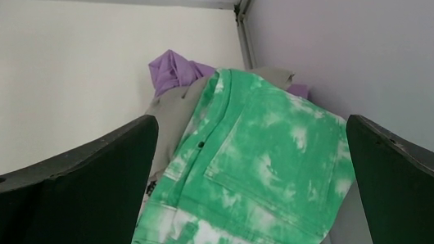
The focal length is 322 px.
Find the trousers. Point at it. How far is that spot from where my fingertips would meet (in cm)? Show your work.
Where the fingertips would meet: pixel (251, 119), depth ≈ 14.9 cm
Trousers: pixel (276, 206), depth ≈ 37.5 cm
Ahead = object depth - fingertip depth = 37.5 - 14.9 = 22.6 cm
Right of the fingertips ≈ 2.3 cm
Down from the fingertips ≈ 13.2 cm
Total distance = sqrt(ahead^2 + right^2 + down^2) = sqrt(22.6^2 + 2.3^2 + 13.2^2) = 26.3 cm
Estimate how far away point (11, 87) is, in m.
0.56
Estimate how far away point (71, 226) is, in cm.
8.0
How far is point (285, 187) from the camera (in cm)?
38.3
